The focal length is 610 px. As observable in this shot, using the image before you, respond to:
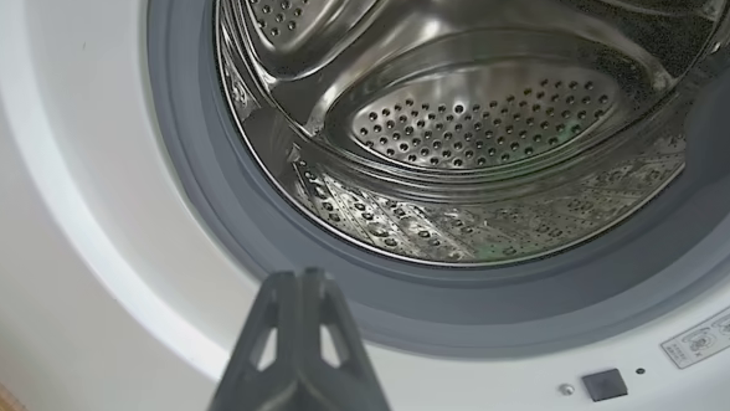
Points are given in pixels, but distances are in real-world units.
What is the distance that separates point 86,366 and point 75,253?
107mm

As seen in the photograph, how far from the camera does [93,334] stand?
0.414m

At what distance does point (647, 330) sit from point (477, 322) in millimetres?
98

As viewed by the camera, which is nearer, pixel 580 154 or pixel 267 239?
pixel 267 239

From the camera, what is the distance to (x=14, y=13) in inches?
12.49

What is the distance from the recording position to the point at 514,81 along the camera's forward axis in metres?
0.706

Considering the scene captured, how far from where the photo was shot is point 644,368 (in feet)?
1.262

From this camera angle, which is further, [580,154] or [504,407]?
[580,154]

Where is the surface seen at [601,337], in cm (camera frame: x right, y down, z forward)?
(14.1, 8.0, 37.5)

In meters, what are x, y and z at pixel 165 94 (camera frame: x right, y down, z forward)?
(-0.111, -0.061, 0.336)

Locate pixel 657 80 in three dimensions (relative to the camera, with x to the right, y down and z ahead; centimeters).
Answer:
(30.8, -13.2, 68.7)

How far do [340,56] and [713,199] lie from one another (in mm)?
451

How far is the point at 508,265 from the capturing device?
17.19 inches

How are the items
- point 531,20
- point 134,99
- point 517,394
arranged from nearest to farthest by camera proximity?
point 134,99 → point 517,394 → point 531,20

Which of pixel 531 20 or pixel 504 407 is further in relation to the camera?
pixel 531 20

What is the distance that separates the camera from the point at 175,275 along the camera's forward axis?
0.401 meters

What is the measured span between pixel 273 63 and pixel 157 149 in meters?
0.391

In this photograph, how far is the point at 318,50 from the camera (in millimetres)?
707

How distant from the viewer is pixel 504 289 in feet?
1.367

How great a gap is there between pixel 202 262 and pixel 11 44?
0.551ft

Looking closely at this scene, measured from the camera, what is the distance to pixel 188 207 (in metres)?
0.375

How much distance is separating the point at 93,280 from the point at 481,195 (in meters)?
0.496

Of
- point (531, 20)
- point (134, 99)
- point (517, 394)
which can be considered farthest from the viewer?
point (531, 20)
